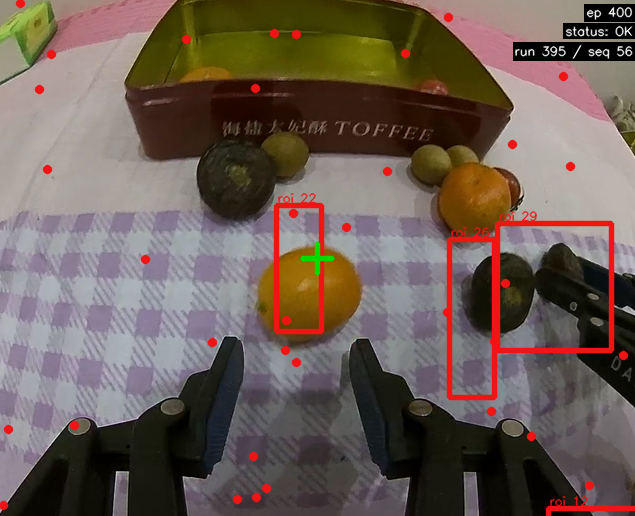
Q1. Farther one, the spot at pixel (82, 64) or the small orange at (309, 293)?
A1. The more distant is the spot at pixel (82, 64).

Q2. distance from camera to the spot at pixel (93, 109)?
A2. Roughly 0.18 metres from the viewpoint.

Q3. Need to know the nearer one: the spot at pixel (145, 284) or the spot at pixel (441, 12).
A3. It's the spot at pixel (145, 284).

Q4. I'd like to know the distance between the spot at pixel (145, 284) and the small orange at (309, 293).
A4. Around 0.08 metres.

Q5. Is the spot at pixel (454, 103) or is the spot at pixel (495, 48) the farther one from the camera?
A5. The spot at pixel (495, 48) is the farther one.

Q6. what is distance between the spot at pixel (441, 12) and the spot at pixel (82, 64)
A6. I'd say 0.49 metres.

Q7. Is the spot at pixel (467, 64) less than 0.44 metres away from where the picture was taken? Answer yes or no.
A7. Yes

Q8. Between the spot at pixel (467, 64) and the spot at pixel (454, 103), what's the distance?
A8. 0.09 metres or so.

